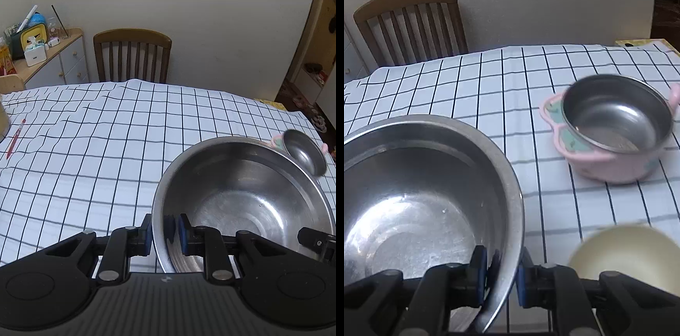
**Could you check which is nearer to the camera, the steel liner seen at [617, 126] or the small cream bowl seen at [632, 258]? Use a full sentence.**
The steel liner seen at [617, 126] and the small cream bowl seen at [632, 258] differ in depth, and the closer of them is the small cream bowl.

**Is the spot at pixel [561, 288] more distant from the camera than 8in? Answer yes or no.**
No.

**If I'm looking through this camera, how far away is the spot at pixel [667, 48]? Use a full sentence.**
The scene depth at the spot at pixel [667, 48] is 19.2in.

